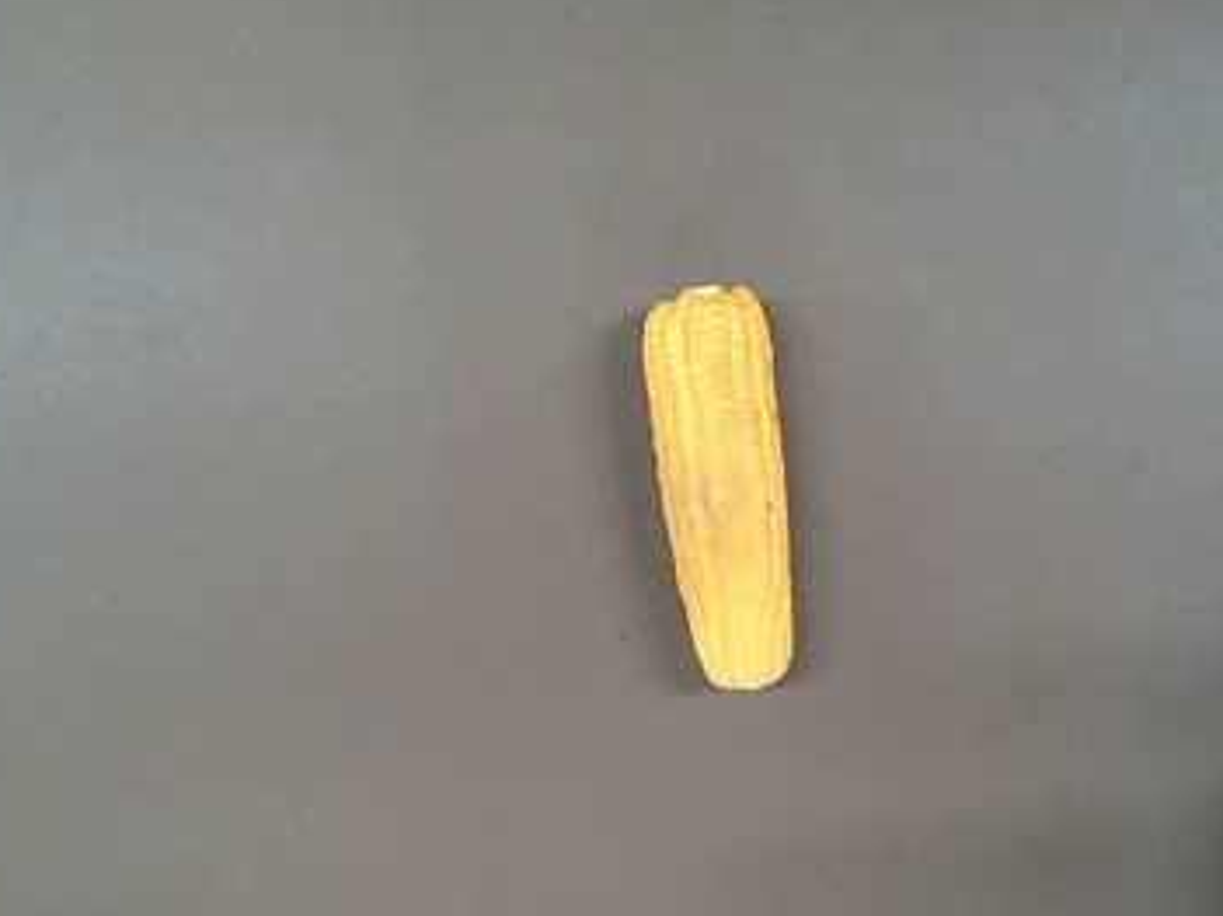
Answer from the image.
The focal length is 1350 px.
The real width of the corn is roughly 0.045 m.
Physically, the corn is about 0.155 m in length.
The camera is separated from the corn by 0.501 m.
